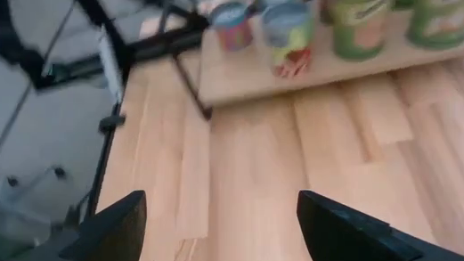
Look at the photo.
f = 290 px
Could you tell me how far to the left or right the green can at (447,7) is from the fingers?
(1) right by 272 mm
(2) left by 272 mm
Answer: (1)
Tell me the up/down offset of the green can at (447,7) relative to the end effector's line of sight in the wrist image.
(1) down by 95 mm
(2) up by 95 mm
Answer: (2)
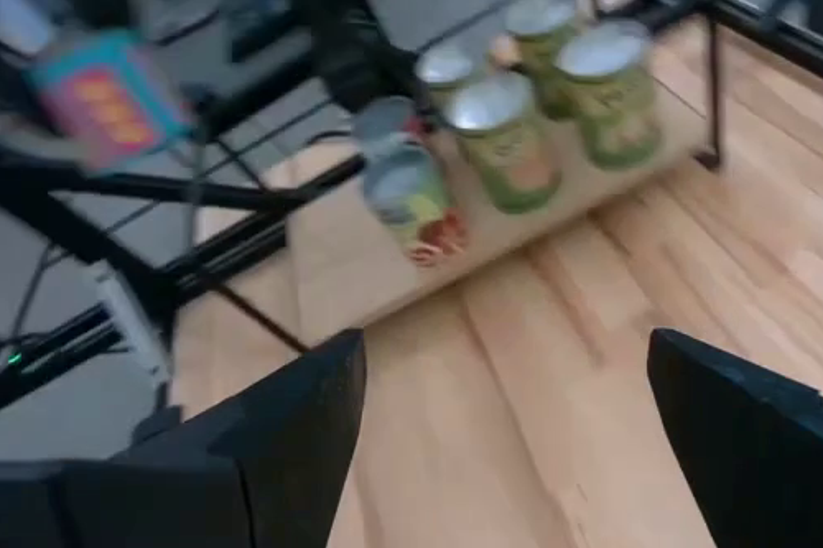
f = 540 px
Could you tell me how far to the left or right the dull grey lid at (613,45) is from the fingers?
(1) left by 101 mm
(2) right by 101 mm
Answer: (2)
Tell me the up/down offset of the dull grey lid at (613,45) relative to the end effector's line of sight in the wrist image.
(1) down by 65 mm
(2) up by 65 mm
Answer: (2)
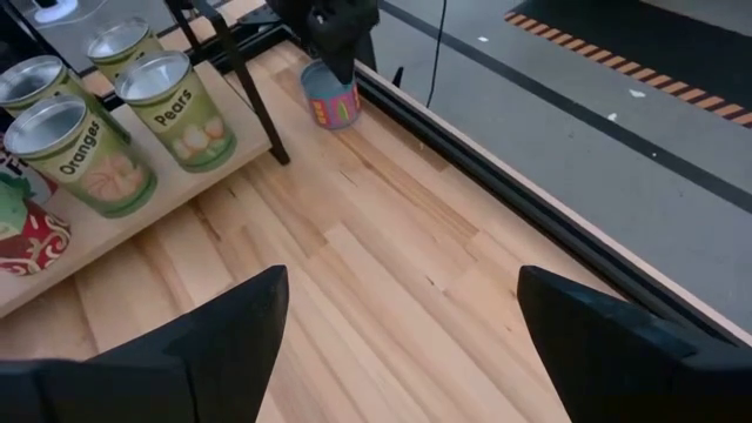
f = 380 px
Could you tell me how far to the left or right the dull grey lid at (29,75) is from the fingers?
(1) right by 339 mm
(2) left by 339 mm
Answer: (2)
Tell me the up/down offset of the dull grey lid at (29,75) relative to the end effector's line of sight in the wrist image.
(1) down by 53 mm
(2) up by 53 mm
Answer: (2)
